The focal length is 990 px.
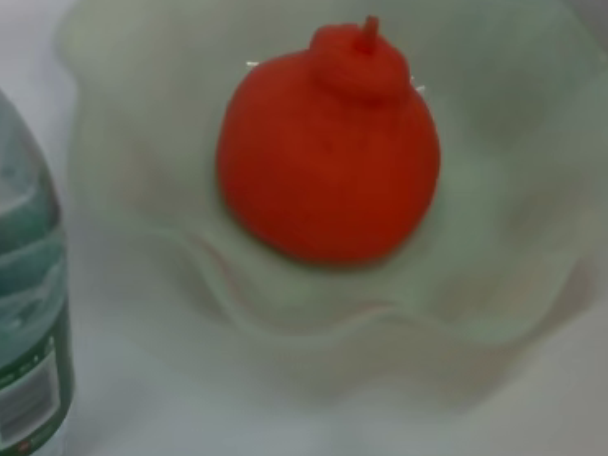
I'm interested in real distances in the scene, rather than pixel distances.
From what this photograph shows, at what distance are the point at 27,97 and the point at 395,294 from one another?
0.568 ft

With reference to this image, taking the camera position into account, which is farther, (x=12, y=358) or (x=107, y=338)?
(x=107, y=338)

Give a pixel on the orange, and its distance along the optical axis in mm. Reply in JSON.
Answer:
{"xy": [326, 155], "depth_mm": 350}

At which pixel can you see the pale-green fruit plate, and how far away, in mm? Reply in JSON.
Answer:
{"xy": [523, 105], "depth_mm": 416}

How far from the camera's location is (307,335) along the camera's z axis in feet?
1.075

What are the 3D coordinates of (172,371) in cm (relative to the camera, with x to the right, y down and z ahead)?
(-4.6, 5.0, 34.5)

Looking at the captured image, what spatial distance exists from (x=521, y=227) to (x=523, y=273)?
0.034 meters

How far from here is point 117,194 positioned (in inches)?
13.95

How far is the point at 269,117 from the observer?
0.360 meters

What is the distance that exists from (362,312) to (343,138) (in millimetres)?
63

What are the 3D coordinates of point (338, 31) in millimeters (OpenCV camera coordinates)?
(12, -68, 351)

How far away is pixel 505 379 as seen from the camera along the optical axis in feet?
1.178

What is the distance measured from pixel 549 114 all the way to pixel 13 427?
247 millimetres

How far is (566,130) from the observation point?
39.7cm

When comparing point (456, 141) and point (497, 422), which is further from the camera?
point (456, 141)

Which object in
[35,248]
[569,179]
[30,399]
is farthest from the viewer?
[569,179]

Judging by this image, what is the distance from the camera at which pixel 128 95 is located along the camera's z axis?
0.381m

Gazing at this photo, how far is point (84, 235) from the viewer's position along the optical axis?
0.376m

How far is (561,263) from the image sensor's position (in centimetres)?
33.9
